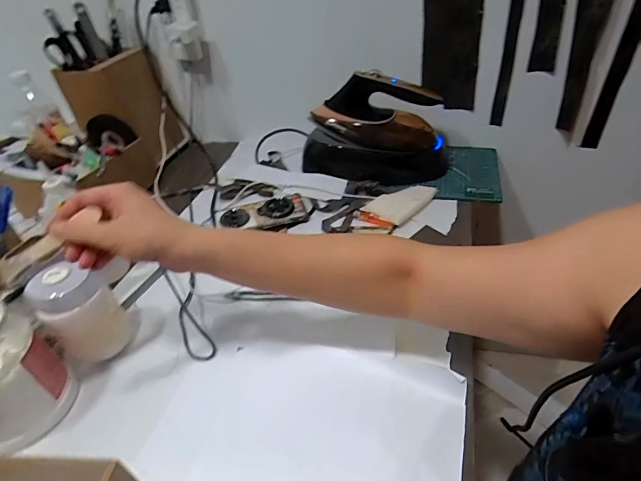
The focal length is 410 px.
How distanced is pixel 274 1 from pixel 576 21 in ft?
1.875

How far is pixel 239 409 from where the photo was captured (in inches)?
19.27

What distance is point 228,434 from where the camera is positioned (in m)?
0.469

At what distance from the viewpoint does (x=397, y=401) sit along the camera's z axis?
45.7cm

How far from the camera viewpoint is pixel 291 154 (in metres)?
0.977

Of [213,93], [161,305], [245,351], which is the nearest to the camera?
[245,351]

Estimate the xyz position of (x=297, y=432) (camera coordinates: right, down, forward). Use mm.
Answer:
(-25, 215, 461)

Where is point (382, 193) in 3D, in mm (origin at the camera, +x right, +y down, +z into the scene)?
(121, -90, 779)

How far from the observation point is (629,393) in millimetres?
195

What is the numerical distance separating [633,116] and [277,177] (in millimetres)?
752

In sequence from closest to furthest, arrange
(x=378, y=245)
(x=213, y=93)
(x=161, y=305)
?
(x=378, y=245), (x=161, y=305), (x=213, y=93)

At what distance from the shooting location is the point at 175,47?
0.896m

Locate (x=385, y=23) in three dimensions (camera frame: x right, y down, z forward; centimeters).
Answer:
(13.9, -45.6, 84.5)

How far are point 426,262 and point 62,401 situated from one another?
46.3cm

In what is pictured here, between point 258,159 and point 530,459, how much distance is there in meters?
0.786

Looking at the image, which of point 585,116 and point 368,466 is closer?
point 368,466

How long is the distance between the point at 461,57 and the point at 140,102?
665 millimetres

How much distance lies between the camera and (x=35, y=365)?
0.488 metres

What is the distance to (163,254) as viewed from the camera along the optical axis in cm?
39.2

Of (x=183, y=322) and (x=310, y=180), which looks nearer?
(x=183, y=322)

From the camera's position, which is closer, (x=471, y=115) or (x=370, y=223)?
(x=370, y=223)

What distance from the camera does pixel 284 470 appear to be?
43.3 cm

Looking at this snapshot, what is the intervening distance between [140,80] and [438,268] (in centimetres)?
74.0
